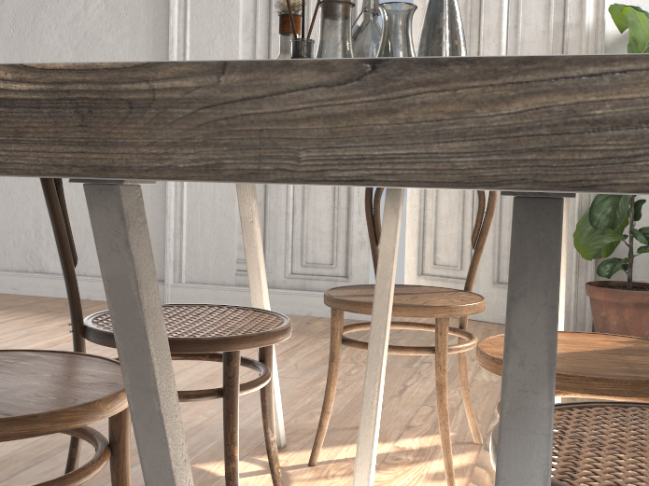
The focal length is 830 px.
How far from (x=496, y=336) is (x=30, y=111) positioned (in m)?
1.52

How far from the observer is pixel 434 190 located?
4749mm

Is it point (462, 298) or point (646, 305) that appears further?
point (646, 305)

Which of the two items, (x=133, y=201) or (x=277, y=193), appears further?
(x=277, y=193)

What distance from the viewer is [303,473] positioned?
214 centimetres

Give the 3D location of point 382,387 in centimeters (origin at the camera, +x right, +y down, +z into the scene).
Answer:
(13, 31, 180)

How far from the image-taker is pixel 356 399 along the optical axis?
9.43 ft

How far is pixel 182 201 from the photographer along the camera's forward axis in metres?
4.81

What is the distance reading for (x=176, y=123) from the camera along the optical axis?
0.67 feet

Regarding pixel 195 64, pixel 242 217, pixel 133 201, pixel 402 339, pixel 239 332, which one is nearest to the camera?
pixel 195 64

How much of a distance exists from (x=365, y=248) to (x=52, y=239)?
1967mm

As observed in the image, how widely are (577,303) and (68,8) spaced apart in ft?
11.1

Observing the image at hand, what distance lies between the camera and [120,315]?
2.59 ft

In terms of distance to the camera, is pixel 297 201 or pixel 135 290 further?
pixel 297 201

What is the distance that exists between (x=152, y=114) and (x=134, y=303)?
59 cm

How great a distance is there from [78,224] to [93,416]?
4.11 meters

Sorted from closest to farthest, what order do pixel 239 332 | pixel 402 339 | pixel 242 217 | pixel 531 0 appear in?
pixel 239 332
pixel 242 217
pixel 402 339
pixel 531 0

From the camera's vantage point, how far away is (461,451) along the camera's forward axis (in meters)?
2.34

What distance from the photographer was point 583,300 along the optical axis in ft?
13.8

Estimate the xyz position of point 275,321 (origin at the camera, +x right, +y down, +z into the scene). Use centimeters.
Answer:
(-11, 17, 180)

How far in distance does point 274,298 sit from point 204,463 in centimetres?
248

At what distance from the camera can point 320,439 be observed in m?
2.19

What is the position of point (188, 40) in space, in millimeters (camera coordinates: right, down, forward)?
(-783, -1164, 4738)
